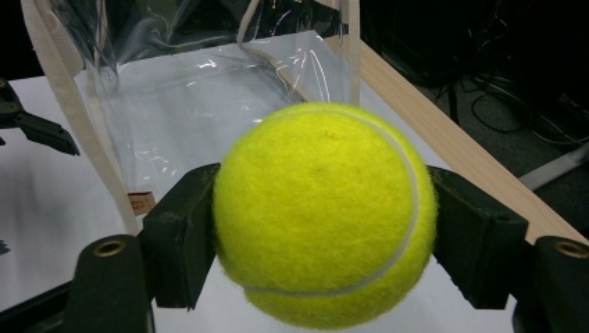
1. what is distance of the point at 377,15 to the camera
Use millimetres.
1418 millimetres from the camera.
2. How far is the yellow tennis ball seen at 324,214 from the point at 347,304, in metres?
About 0.022 metres apart.
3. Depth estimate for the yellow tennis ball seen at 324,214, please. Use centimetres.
About 7.1 centimetres.
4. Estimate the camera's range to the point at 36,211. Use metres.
0.275 metres or so.
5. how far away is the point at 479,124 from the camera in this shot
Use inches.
Maybe 56.4 inches.
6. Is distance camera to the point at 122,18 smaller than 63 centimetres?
Yes.
